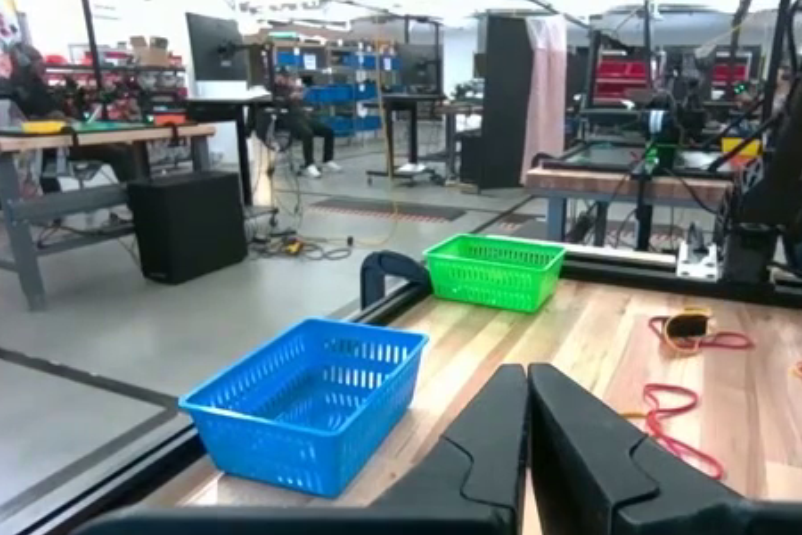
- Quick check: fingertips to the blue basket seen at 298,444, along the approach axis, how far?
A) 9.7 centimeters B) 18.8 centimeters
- B
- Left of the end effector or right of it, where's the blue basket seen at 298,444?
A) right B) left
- B
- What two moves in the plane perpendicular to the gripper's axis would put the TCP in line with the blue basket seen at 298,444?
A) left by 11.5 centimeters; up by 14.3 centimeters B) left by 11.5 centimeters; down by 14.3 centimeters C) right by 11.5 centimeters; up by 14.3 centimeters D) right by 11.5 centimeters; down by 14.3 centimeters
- B
